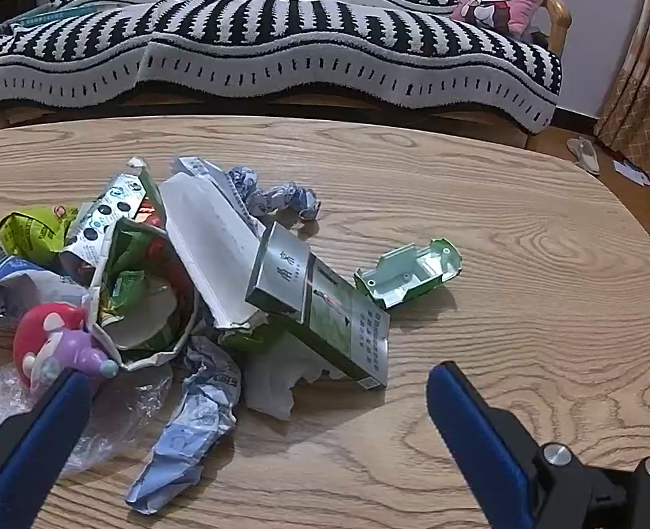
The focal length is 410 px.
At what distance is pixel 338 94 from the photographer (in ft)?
3.000

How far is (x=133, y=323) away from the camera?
8.27 inches

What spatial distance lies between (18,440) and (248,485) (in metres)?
0.149

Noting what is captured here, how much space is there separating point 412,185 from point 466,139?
16.1 centimetres

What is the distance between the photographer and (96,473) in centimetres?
17.6

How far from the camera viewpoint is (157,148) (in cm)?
41.3

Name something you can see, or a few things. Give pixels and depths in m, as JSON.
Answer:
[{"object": "grey-green box", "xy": [324, 312], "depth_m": 0.217}, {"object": "blue crumpled wrapper", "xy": [189, 434], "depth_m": 0.182}]

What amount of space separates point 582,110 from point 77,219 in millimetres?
2311

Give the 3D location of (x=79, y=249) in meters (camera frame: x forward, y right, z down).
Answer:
(0.239, -0.162, -0.010)

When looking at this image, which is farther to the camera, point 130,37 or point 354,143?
point 130,37

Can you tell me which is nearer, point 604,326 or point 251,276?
point 251,276

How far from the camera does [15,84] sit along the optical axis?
2.542 feet

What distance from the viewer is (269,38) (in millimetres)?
820

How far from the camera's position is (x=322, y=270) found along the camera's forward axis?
0.236 m

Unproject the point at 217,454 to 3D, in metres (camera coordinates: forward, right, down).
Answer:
(0.199, -0.054, 0.103)

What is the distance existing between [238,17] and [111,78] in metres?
0.339

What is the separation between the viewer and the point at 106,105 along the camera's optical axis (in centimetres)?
85.6

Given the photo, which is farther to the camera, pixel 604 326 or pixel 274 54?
pixel 274 54
